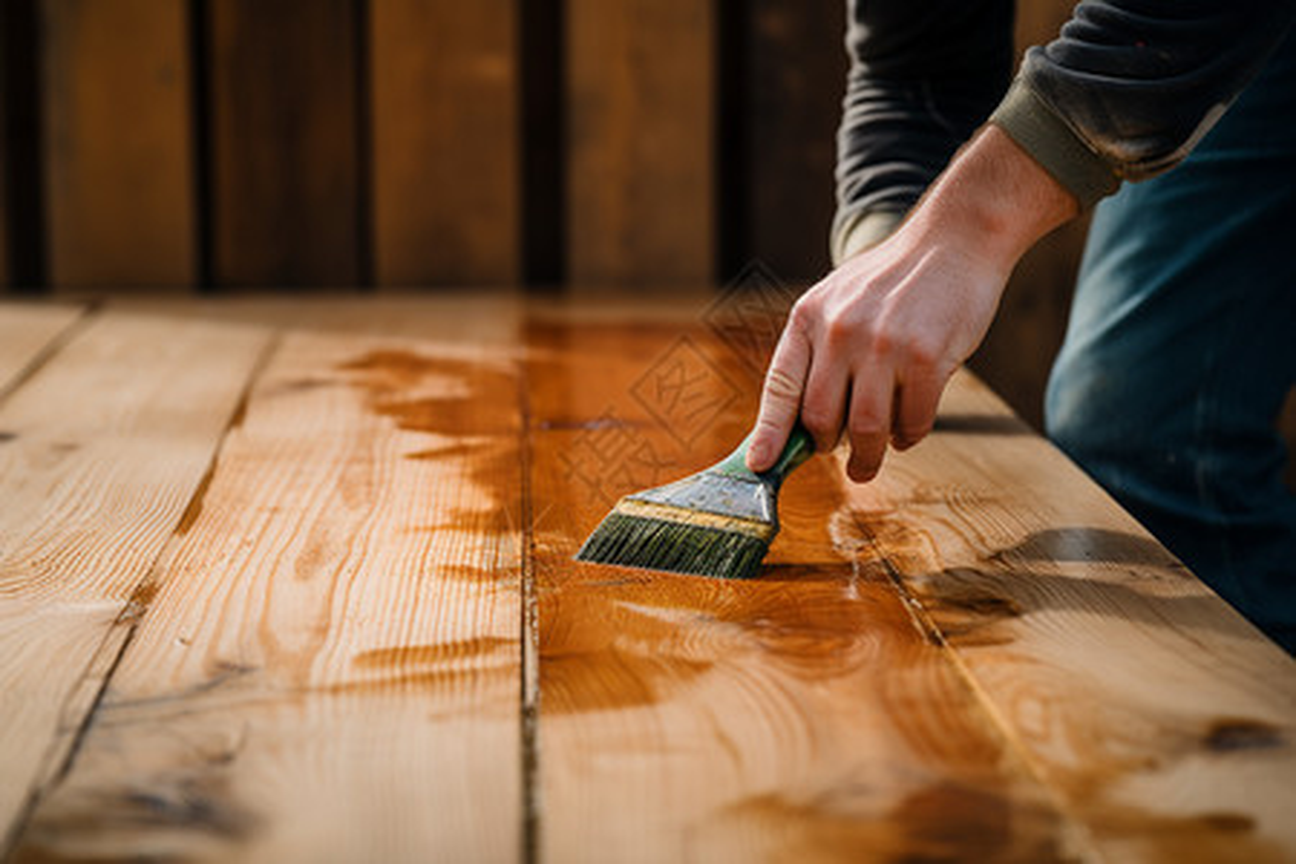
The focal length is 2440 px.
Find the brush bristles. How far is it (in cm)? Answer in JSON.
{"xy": [675, 548], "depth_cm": 107.0}
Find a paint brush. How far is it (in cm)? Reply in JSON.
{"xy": [701, 519], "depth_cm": 107.7}
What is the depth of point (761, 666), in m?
0.953
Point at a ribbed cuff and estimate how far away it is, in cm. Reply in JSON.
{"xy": [1055, 145], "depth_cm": 108.4}
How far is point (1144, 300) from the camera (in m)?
1.389
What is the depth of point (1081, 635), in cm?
99.2
